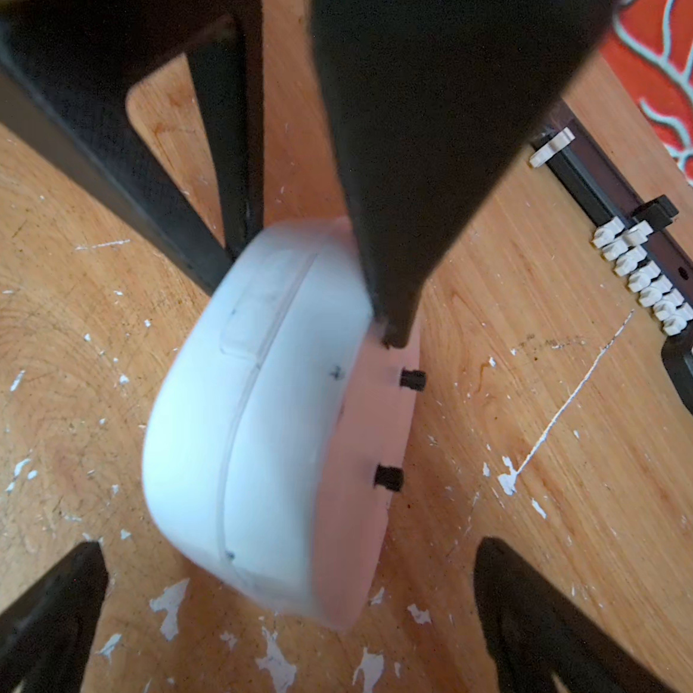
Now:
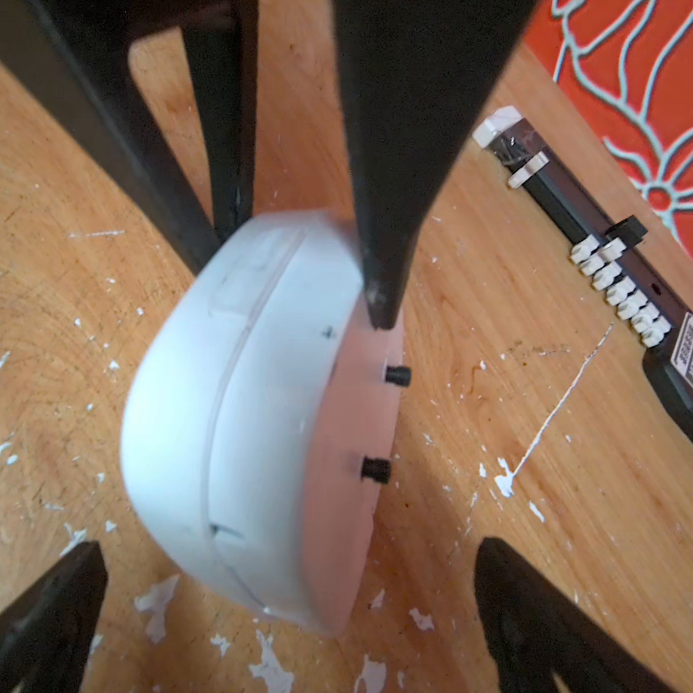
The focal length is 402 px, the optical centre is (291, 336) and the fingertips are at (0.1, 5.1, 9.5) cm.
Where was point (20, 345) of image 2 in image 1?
[34, 363]
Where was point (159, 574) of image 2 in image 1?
[171, 577]
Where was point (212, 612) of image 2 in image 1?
[221, 611]
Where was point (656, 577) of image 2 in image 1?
[656, 569]
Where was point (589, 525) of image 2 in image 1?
[591, 520]
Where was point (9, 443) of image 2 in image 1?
[29, 459]
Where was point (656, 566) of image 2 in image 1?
[657, 559]
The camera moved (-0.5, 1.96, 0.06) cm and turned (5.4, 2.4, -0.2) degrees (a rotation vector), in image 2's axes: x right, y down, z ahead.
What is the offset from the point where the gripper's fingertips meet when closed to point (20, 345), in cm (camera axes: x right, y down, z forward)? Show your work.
Match in image 1: (34, 363)
Lens distortion: small
Without the rotation = (34, 363) rotated by (-5.4, -2.4, 0.2) degrees = (6, 402)
Parallax in y = 402 - 345 = 57 px
Pixels from centre = 402 - 336 = 66 px
Depth = (focal length * move down - pixels from centre * move ahead) / parallax = (402 * 1.96 - 66 * 0.06) / 57 = (787.92 - 3.96) / 57 = 783.96 / 57 = 13.8 cm
Right of the camera = (x - centre x) * depth / focal length = (20 - 291) * 13.8 / 402 = -9.3 cm
Down from the camera = (y - centre y) * depth / focal length = (345 - 336) * 13.8 / 402 = 0.3 cm
From the fingertips = (right, down, depth) - fingertips = (-9.3, 0.3, 13.8) - (0.1, 5.1, 9.5) = (-9.4, -4.8, 4.3) cm
If I closed now, would that point be between the fingertips? no
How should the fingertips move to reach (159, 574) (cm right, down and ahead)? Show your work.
Match in image 1: (171, 577)
Lens distortion: small
Without the rotation = (171, 577) rotated by (-5.4, -2.4, 0.2) degrees = (143, 635)
Parallax in y = 635 - 574 = 61 px
Pixels from centre = 635 - 336 = 299 px
Depth = (focal length * move down - pixels from centre * move ahead) / parallax = (402 * 1.96 - 299 * 0.06) / 61 = (787.92 - 17.94) / 61 = 769.98 / 61 = 12.6 cm
Right of the camera ≈ -4.1 cm
Down from the camera ≈ 7.0 cm
From the fingertips = (right, down, depth) - fingertips = (-4.1, 7.0, 12.6) - (0.1, 5.1, 9.5) = (-4.2, 1.9, 3.1) cm
If I closed now, would that point be between the fingertips? no
